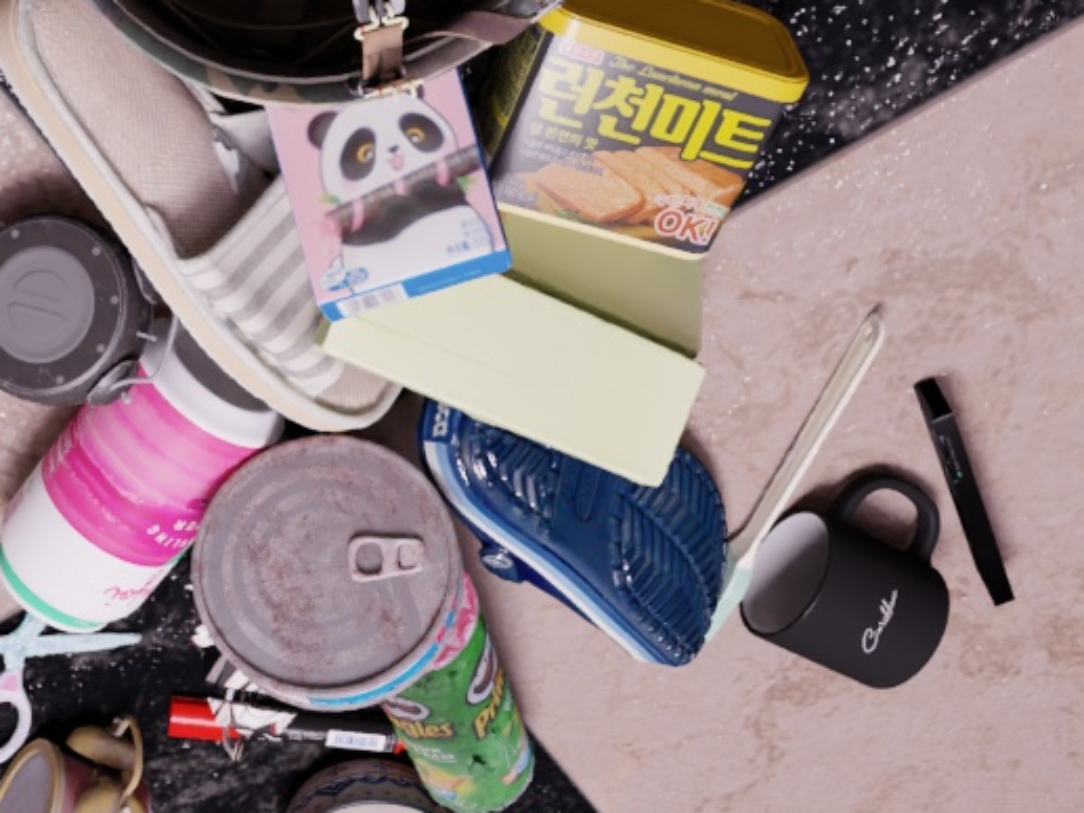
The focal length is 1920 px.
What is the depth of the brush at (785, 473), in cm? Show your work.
Opposite edges: (882, 311), (708, 632)
Real size across the line of sight ≈ 20.1 cm
Size in pixels = √((882 - 708)² + (632 - 311)²) = 365 px
Depth = focal length × real size / size in pixels = 1920 × 20.1 / 365 = 105.7 cm
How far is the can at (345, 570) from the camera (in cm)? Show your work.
Opposite edges: (190, 570), (465, 570)
Real size across the line of sight ≈ 13.5 cm
Size in pixels = 465 - 190 = 275 px
Depth = focal length × real size / size in pixels = 1920 × 13.5 / 275 = 94.3 cm
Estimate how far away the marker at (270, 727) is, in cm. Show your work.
Opposite edges: (167, 713), (402, 746)
Real size across the line of sight ≈ 14.3 cm
Size in pixels = √((402 - 167)² + (746 - 713)²) = 237 px
Depth = focal length × real size / size in pixels = 1920 × 14.3 / 237 = 115.8 cm
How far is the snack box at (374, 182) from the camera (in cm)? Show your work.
Opposite edges: (357, 99), (415, 297)
Real size across the line of sight ≈ 9.2 cm
Size in pixels = √((415 - 357)² + (297 - 99)²) = 206 px
Depth = focal length × real size / size in pixels = 1920 × 9.2 / 206 = 85.7 cm
